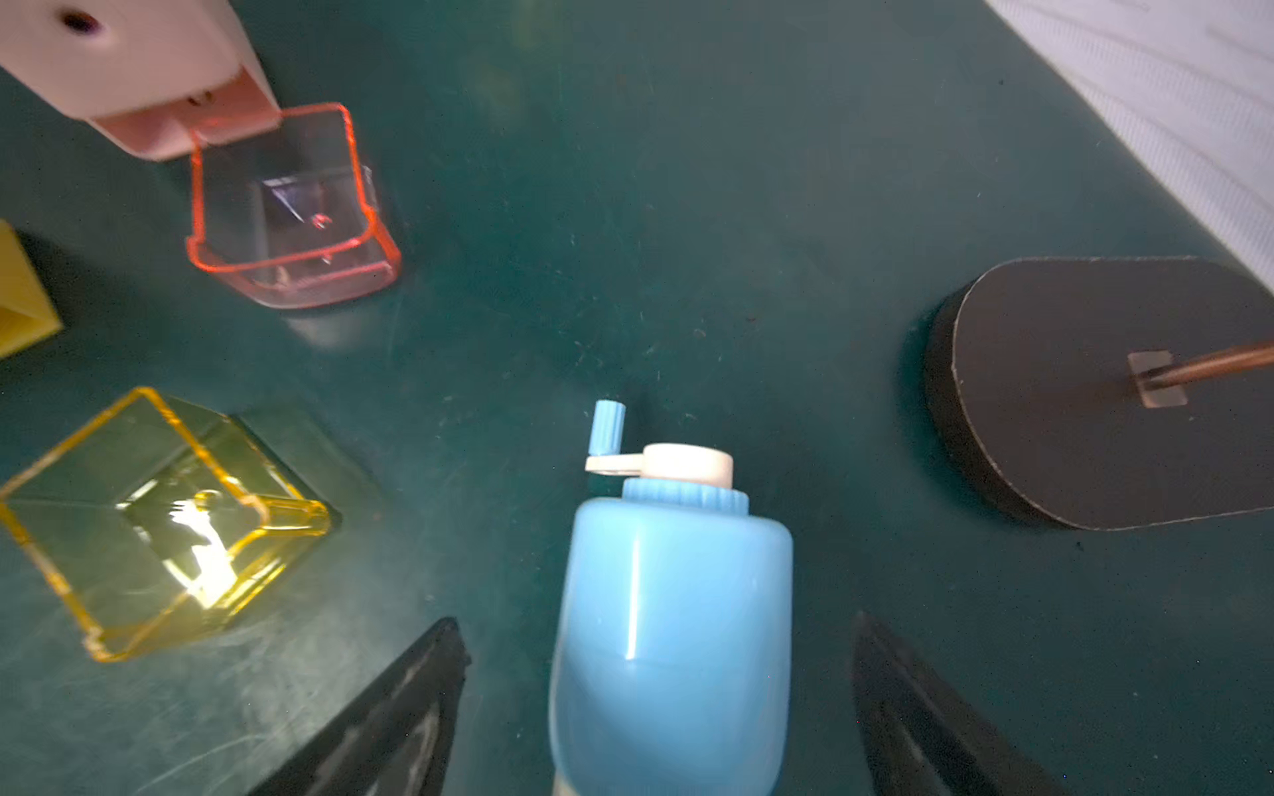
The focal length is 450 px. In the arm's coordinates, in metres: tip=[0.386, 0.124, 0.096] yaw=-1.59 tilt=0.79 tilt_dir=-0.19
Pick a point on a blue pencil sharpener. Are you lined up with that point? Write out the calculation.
Blue pencil sharpener: pixel (676, 620)
Spot straight below the gripper: (652, 643)
Offset right in the picture ≈ 0.005 m
Offset up in the picture ≈ 0.004 m
Picture right, in the arm's axes = (cos(yaw), sin(yaw)) = (cos(-1.59), sin(-1.59)) = (-0.019, -1.000)
Picture up, in the arm's axes = (-sin(yaw), cos(yaw)) = (1.000, -0.019)
Move = offset right × picture right + offset up × picture up = 0.005 × (-0.019, -1.000) + 0.004 × (1.000, -0.019) = (0.004, -0.005) m
Target = tip + move = (0.386, 0.124) + (0.004, -0.005) = (0.390, 0.119) m
Distance to move = √(0.004² + (-0.005)²) = 0.006 m
Lined up (within 0.02 m)? 0.006 < 0.02, so yes
